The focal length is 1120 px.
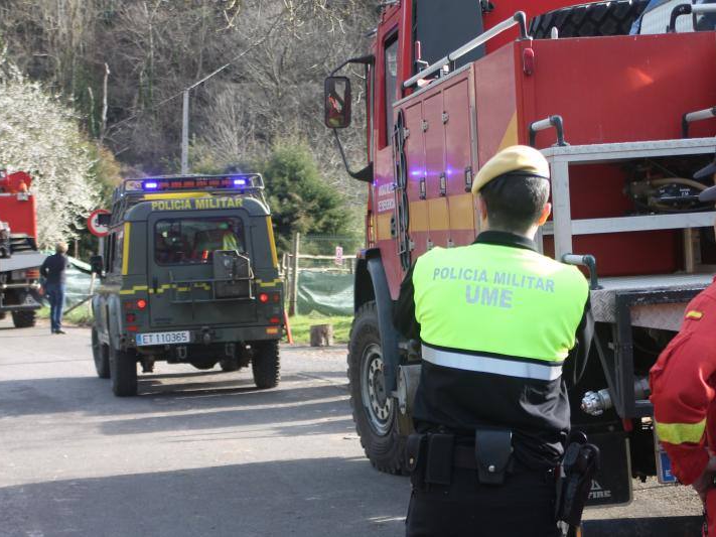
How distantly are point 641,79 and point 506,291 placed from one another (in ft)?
8.70

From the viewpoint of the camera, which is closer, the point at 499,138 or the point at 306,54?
the point at 499,138

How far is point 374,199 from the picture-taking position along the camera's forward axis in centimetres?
823

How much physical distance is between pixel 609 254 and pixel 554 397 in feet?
7.91

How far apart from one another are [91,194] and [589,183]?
3432 centimetres

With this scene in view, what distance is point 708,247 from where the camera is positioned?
5.48 meters

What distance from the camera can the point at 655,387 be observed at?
3025mm

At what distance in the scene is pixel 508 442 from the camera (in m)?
3.07

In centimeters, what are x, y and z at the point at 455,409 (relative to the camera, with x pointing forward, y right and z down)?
(316, 27, 40)

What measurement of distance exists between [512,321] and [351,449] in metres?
5.91

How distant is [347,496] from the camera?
7203 millimetres

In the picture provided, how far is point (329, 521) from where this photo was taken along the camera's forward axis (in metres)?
6.57

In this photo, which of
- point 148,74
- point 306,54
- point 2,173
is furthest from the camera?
point 148,74

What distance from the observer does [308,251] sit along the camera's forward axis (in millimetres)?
29535

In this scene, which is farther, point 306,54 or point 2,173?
point 306,54

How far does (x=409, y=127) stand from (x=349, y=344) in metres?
1.96

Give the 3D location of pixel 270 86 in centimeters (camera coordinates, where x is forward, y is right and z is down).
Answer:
(4123, -321, -668)

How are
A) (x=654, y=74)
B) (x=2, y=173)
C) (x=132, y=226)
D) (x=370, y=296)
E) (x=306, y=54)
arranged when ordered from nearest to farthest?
(x=654, y=74)
(x=370, y=296)
(x=132, y=226)
(x=2, y=173)
(x=306, y=54)

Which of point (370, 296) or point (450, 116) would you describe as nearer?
point (450, 116)

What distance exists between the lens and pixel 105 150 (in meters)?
46.2

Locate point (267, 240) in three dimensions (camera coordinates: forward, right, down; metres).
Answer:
(12.87, -1.04, -0.32)

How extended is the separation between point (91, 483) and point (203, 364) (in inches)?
234

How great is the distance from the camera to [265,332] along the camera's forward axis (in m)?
12.6
